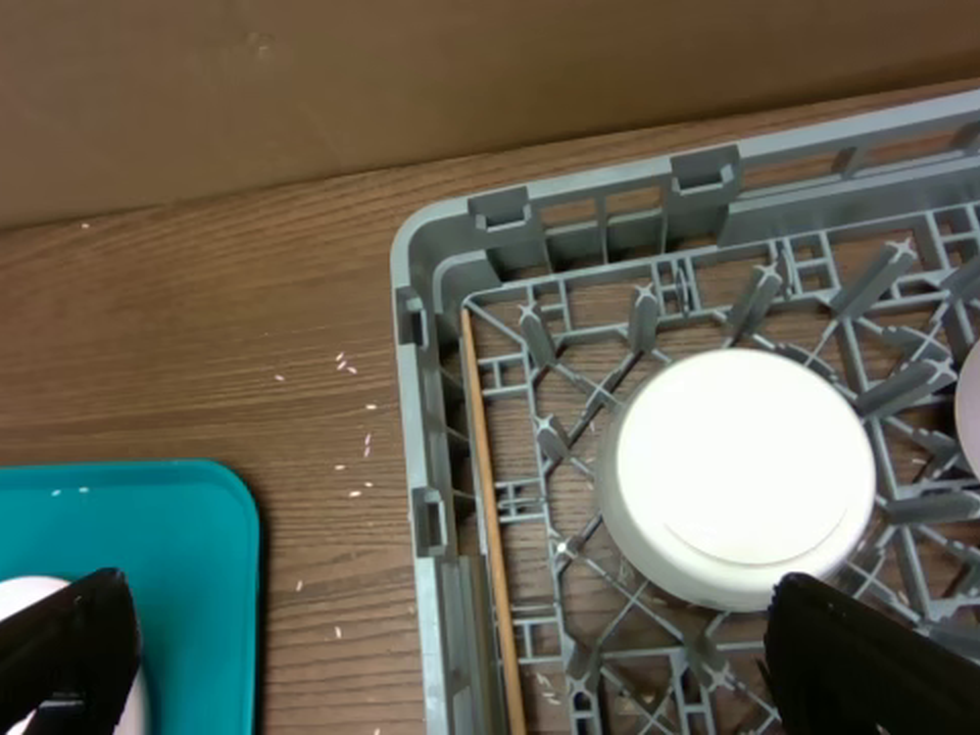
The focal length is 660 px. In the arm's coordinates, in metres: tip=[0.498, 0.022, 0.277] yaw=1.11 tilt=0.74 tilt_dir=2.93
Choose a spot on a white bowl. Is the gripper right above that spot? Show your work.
White bowl: pixel (733, 462)
Where the gripper would land: (567, 570)
Error right in the image: about 0.073 m
Error up in the image: about 0.043 m
Image right, in the arm's axes = (cos(yaw), sin(yaw)) = (cos(1.11), sin(1.11)) = (0.445, 0.896)
Image up, in the arm's axes = (-sin(yaw), cos(yaw)) = (-0.896, 0.445)
Move = error right * image right + error up * image up = 0.073 * (0.445, 0.896) + 0.043 * (-0.896, 0.445) = (-0.006, 0.085) m
Goal = tip + move = (0.498, 0.022) + (-0.006, 0.085) = (0.492, 0.107) m
Length of the move = sqrt((-0.006)^2 + 0.085^2) = 0.085 m
Lined up (within 0.02 m)? 0.085 >= 0.02, so no
